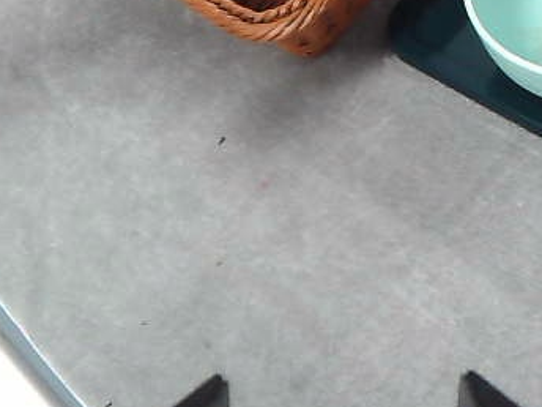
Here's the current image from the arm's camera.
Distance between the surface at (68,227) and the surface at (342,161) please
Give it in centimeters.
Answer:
Just about 16.7 cm.
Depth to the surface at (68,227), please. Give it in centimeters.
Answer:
Roughly 42.9 cm from the viewpoint.
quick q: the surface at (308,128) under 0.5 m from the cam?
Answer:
Yes.
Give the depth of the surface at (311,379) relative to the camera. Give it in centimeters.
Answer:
Approximately 33.2 cm.
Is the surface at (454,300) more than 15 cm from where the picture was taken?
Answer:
Yes.
